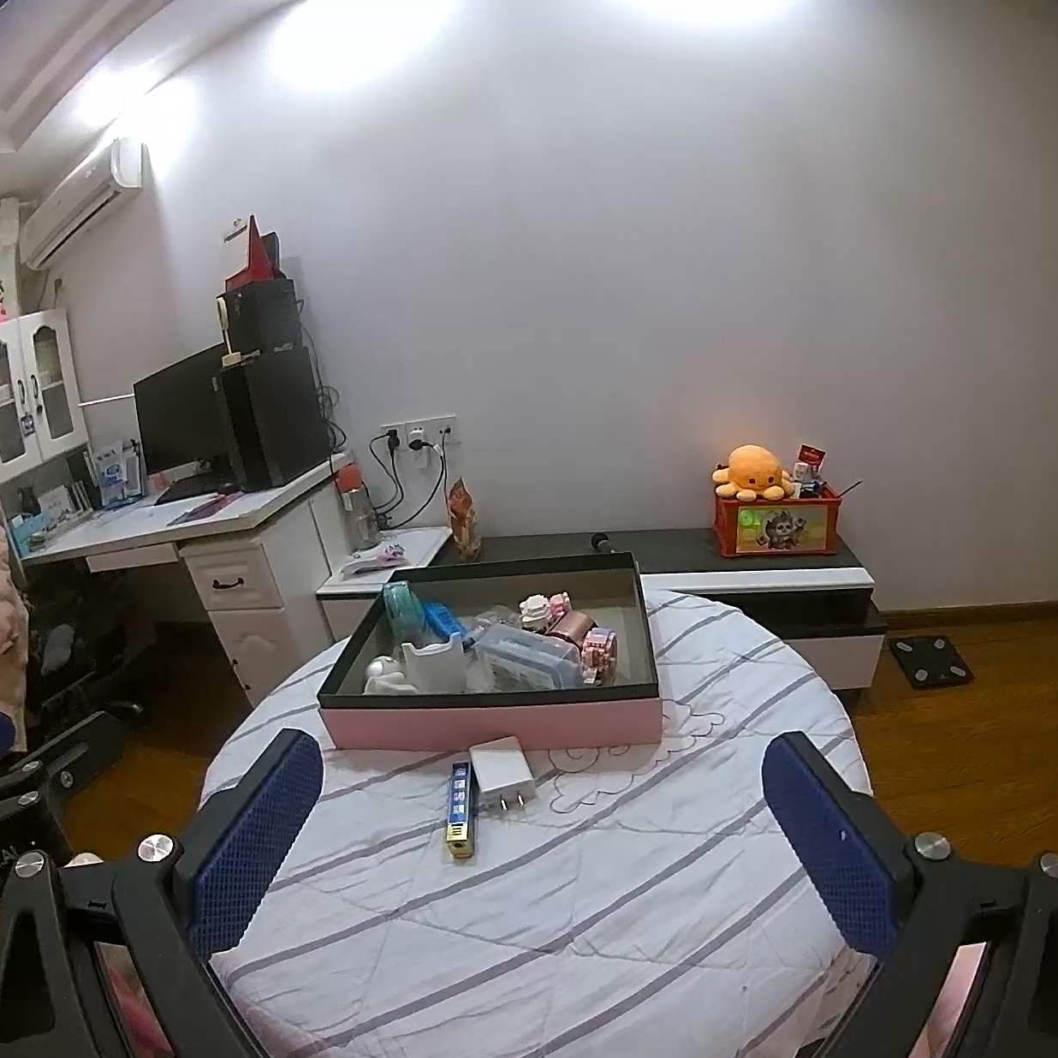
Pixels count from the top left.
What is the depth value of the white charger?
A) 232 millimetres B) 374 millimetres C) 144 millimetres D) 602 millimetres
B) 374 millimetres
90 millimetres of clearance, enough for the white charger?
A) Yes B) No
A) Yes
